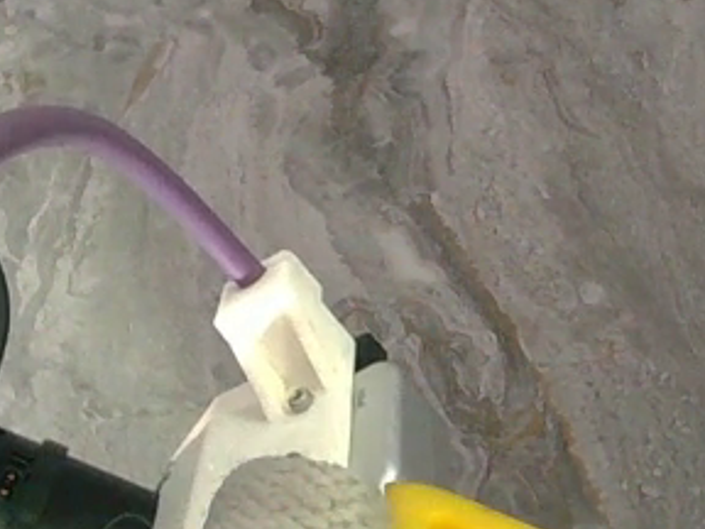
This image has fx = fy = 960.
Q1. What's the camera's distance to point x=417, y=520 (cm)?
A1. about 8.6 centimetres

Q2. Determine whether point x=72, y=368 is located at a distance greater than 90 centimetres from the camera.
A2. no

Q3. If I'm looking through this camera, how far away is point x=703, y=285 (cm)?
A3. about 39.1 centimetres

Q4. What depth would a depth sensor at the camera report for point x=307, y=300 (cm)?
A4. about 22.0 centimetres

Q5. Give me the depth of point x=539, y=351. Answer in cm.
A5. about 39.2 centimetres

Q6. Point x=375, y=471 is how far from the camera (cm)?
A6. about 19.0 centimetres

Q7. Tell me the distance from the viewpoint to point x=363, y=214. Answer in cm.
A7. about 44.0 centimetres

